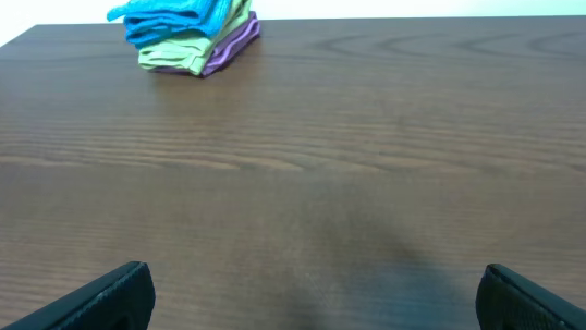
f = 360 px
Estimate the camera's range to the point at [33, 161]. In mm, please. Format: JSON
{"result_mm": 368}
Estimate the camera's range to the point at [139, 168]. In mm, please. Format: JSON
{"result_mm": 348}
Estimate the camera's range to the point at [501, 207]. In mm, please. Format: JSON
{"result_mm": 277}
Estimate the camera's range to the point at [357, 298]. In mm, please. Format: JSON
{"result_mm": 235}
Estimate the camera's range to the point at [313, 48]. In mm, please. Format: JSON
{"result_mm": 502}
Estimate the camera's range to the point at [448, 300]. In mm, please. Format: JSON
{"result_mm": 228}
